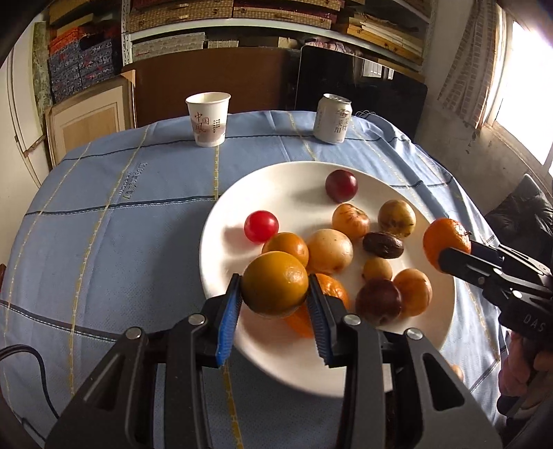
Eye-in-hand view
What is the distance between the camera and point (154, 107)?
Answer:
It's about 86.2 cm away.
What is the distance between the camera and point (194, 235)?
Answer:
It's about 20.9 cm away.
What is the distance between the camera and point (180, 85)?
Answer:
It's about 83.2 cm away.
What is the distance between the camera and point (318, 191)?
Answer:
It's about 25.8 cm away.
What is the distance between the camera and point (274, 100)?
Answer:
It's about 100.9 cm away.
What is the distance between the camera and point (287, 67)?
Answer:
It's about 88.9 cm away.
